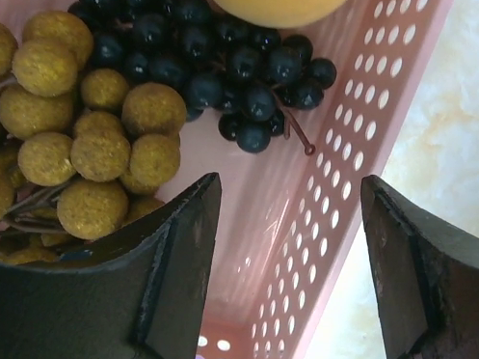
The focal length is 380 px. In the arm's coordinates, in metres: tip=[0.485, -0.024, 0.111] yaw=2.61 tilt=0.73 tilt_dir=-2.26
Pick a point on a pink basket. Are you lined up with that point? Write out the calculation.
Pink basket: pixel (289, 215)
Spot straight below the gripper: (273, 146)
Offset right in the image ~ 0.009 m
Offset up in the image ~ -0.043 m
Image right, in the arm's axes = (cos(yaw), sin(yaw)) = (cos(2.61), sin(2.61)) = (-0.862, 0.507)
Image up, in the arm's axes = (-sin(yaw), cos(yaw)) = (-0.507, -0.862)
Move = offset right * image right + offset up * image up = 0.009 * (-0.862, 0.507) + (-0.043) * (-0.507, -0.862) = (0.014, 0.042) m
Goal = tip + move = (0.485, -0.024) + (0.014, 0.042) = (0.499, 0.018) m
Length of the move = sqrt(0.014**2 + 0.042**2) = 0.044 m
Lined up (within 0.02 m)? 0.044 >= 0.02, so no
